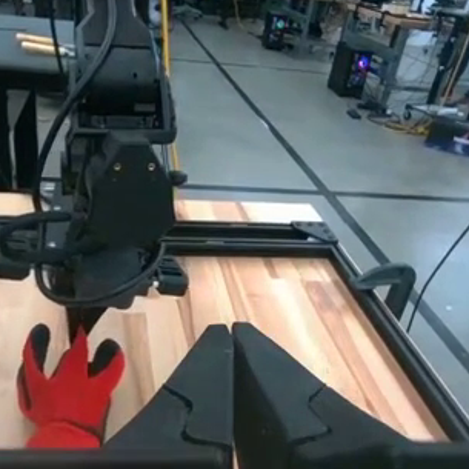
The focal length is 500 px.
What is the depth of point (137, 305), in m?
0.630
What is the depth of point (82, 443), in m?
0.390
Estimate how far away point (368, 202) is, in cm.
307.2
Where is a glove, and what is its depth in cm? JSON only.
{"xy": [65, 400], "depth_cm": 42.3}
